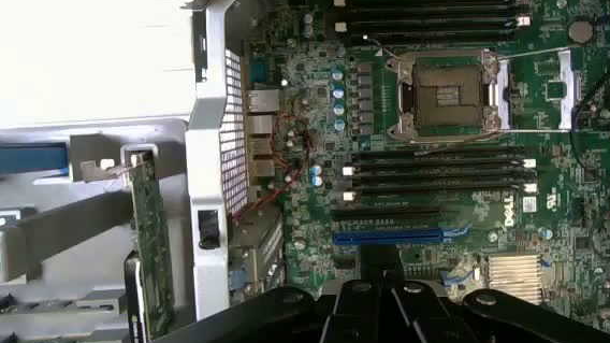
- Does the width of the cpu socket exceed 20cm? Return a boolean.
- false
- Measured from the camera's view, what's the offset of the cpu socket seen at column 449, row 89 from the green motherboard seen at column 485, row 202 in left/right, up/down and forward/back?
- 3.5cm left, 9.6cm up, 1.2cm back
